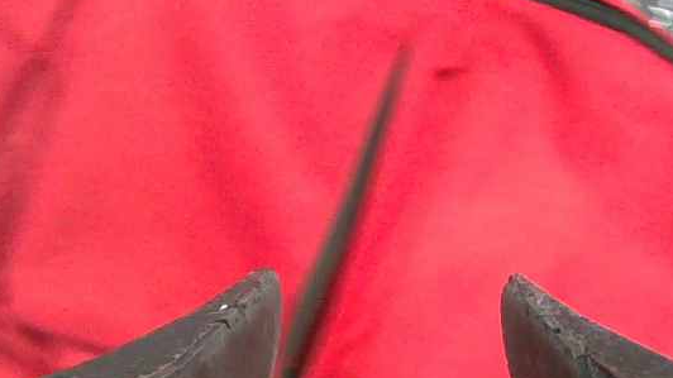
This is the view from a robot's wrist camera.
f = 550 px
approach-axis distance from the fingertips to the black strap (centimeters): 5.8
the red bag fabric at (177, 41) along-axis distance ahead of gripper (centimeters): 15.2
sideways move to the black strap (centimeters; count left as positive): 3.4
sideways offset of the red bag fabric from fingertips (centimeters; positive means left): 10.4
